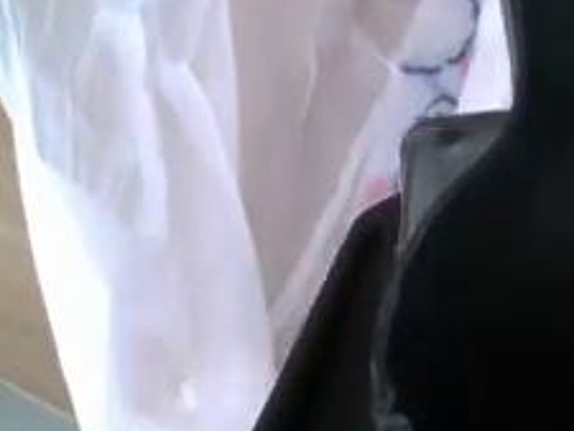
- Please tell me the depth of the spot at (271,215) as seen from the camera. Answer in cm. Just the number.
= 39.8
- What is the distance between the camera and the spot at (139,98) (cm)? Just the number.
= 32.1
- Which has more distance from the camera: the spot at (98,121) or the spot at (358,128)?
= spot at (358,128)
